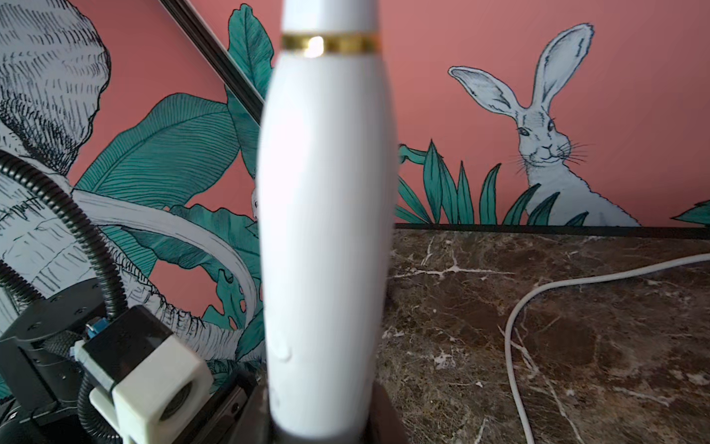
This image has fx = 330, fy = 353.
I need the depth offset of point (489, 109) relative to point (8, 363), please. 14 inches
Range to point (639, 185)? 19 inches
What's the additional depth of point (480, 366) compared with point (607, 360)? 3 inches
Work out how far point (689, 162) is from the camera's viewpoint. 17 inches
